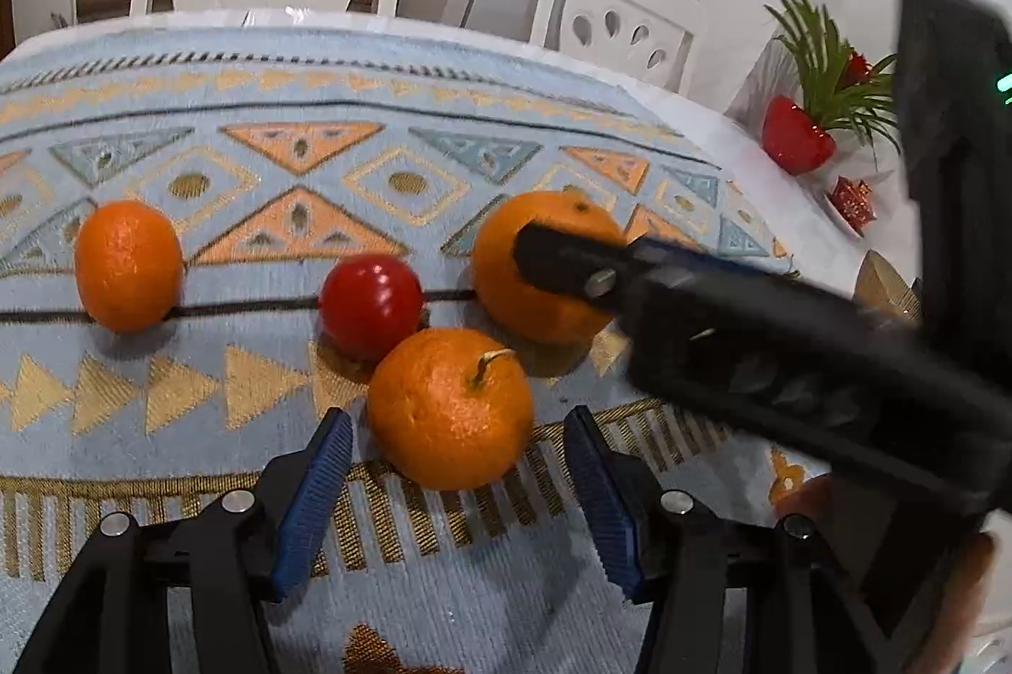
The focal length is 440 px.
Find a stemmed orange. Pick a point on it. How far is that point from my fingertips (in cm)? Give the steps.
Where the fingertips would meet: at (453, 422), depth ≈ 13.1 cm
Stemmed orange: at (451, 406), depth ≈ 10.3 cm
Forward = object depth − fingertip depth = 10.3 − 13.1 = -2.8 cm
Right of the fingertips ≈ 0.0 cm
Down from the fingertips ≈ -1.1 cm
Straight-line distance = √(forward² + right² + down²) = √((-2.8)² + 0.0² + (-1.1)²) = 3.0 cm
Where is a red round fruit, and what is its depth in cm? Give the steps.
Position in the image: (372, 306)
Opposite edges: (326, 339), (411, 268)
Size in pixels = √((411 − 326)² + (339 − 268)²) = 111 px
Physical size ≈ 3.3 cm
Distance from the camera = focal length × physical size / size in pixels = 440 × 3.3 / 111 = 13.1 cm
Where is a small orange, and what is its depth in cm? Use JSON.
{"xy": [128, 266], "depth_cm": 10.1}
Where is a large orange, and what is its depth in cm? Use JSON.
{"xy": [541, 306], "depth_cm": 14.1}
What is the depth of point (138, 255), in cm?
10.3
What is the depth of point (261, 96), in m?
0.210
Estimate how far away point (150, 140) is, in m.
0.168
